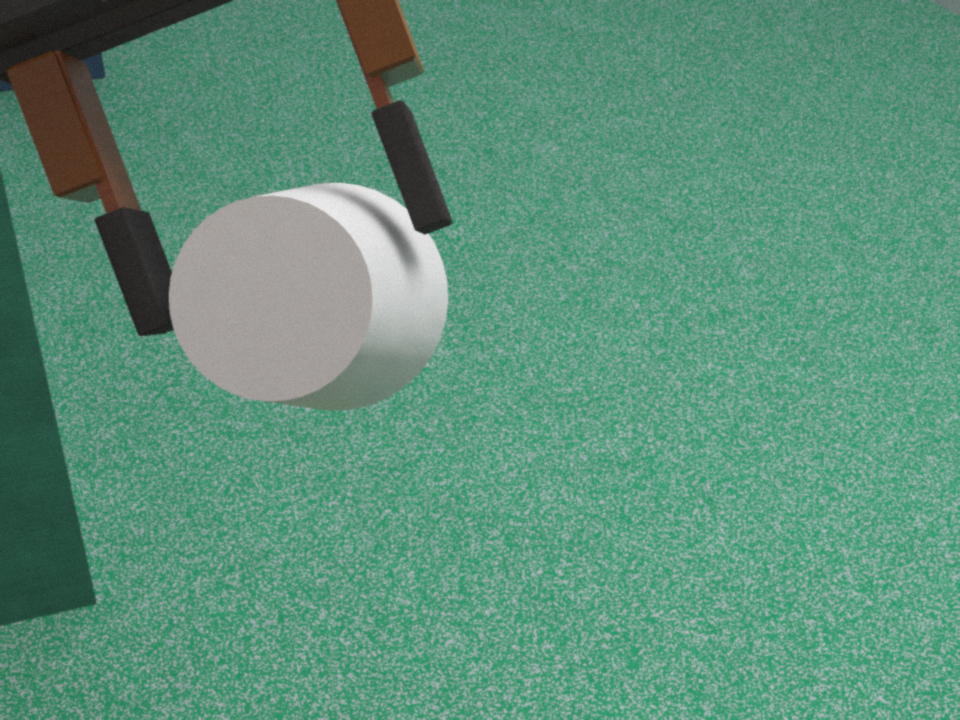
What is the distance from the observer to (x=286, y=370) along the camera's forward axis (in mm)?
347

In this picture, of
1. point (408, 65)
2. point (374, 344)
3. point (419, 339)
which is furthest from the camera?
point (419, 339)

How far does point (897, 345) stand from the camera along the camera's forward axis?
2118mm

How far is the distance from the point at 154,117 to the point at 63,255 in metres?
0.471

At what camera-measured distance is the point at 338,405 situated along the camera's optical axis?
0.412 m

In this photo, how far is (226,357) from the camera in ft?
1.139

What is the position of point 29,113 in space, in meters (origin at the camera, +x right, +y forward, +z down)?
(-0.121, 0.384, -0.066)

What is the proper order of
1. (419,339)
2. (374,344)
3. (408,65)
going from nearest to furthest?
(374,344), (408,65), (419,339)

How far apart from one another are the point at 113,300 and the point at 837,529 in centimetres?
112.5

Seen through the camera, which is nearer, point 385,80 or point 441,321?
point 385,80

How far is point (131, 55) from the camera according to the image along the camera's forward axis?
9.401ft

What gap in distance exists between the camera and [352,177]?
2.492 metres

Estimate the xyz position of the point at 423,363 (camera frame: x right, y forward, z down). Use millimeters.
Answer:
(-17, 440, 1)

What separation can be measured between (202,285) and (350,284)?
3.6 centimetres

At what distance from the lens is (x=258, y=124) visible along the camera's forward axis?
2641mm

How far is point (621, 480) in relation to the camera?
187.6cm

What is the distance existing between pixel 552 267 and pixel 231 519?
72.2cm

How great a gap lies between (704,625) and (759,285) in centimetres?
72.7

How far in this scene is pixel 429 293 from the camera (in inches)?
16.35

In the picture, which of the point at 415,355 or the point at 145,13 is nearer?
the point at 145,13

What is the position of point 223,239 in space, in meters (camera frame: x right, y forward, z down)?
(-0.062, 0.346, -0.029)

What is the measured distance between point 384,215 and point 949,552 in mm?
1530
